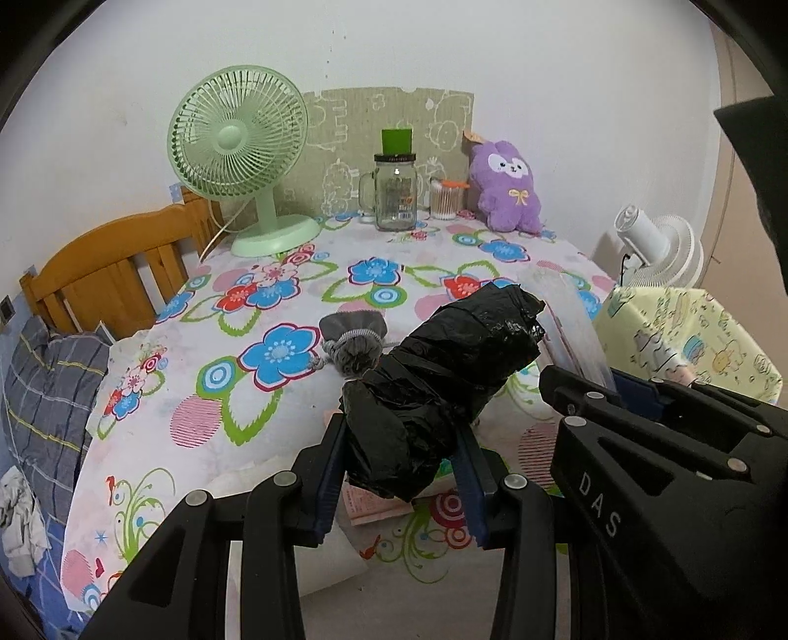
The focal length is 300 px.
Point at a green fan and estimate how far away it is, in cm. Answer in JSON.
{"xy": [239, 127], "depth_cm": 28.3}
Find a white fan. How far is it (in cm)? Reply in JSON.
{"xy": [649, 243], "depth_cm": 53.5}
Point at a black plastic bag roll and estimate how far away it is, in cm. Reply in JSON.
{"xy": [406, 407], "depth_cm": 10.6}
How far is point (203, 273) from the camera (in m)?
0.428
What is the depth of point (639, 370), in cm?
15.3
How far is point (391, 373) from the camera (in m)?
0.117
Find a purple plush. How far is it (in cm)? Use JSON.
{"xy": [502, 176], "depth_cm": 49.2}
